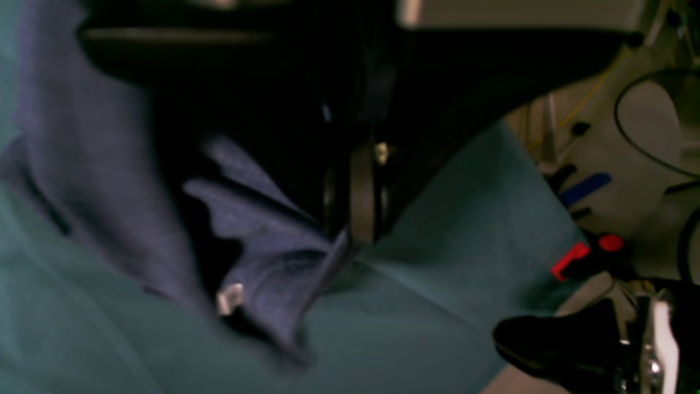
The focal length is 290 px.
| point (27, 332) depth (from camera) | 20.5 centimeters |
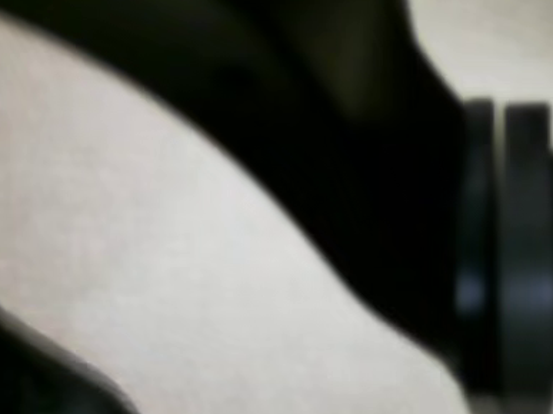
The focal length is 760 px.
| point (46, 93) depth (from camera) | 108.0 centimeters |
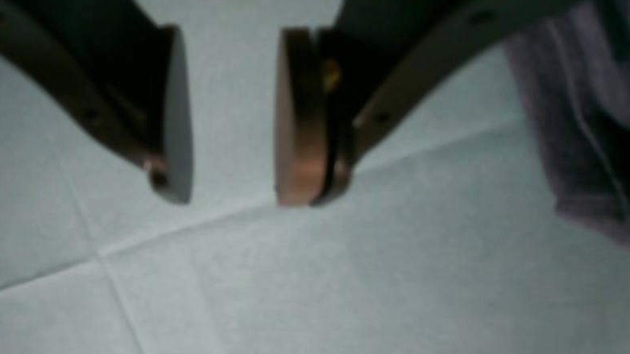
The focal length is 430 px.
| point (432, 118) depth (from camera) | 22.3 centimeters |
